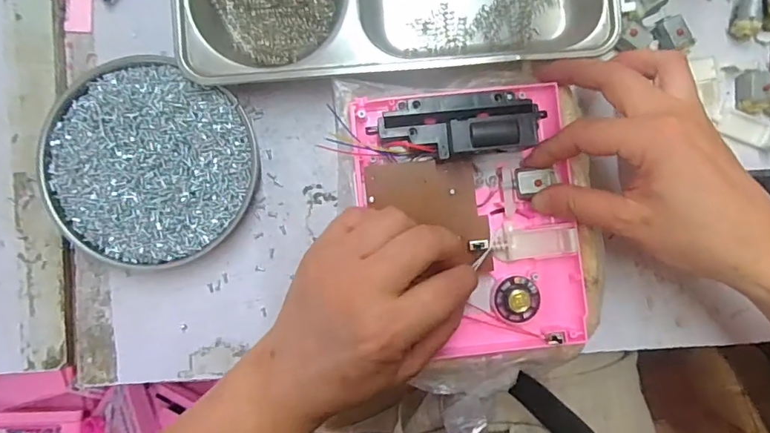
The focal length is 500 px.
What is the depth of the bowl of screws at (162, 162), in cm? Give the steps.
Opposite edges: (38, 162), (259, 162)
Real span ≈ 14.5 cm
Apparent span = 259 − 38 = 221 px
Depth = focal length × real span / apparent span = 500 × 14.5 / 221 = 32.8 cm
